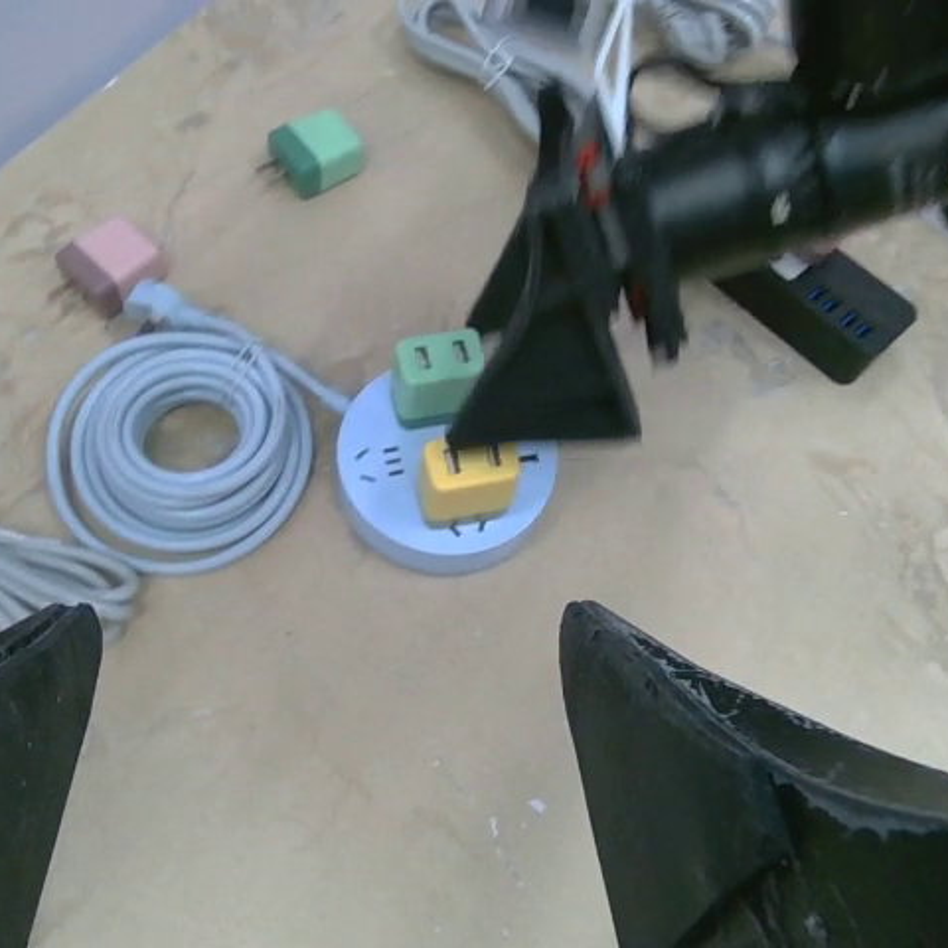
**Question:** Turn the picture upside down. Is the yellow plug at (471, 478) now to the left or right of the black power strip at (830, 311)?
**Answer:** right

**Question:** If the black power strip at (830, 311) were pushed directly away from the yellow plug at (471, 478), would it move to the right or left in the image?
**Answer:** right

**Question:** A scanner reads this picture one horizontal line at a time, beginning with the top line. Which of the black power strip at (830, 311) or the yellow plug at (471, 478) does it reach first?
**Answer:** the black power strip

